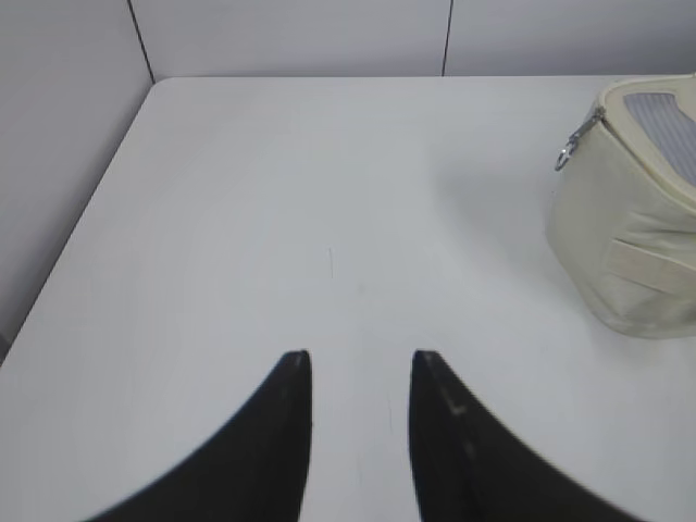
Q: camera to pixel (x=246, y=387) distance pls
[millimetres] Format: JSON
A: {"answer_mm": 389}
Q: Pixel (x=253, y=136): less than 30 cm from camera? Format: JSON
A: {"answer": false}
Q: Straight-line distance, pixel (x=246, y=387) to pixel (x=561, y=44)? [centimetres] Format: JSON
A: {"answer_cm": 60.8}
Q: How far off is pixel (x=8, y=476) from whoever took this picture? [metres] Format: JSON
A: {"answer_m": 0.348}
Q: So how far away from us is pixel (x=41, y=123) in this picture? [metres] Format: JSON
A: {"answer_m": 0.495}
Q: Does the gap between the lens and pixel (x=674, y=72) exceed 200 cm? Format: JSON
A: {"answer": false}
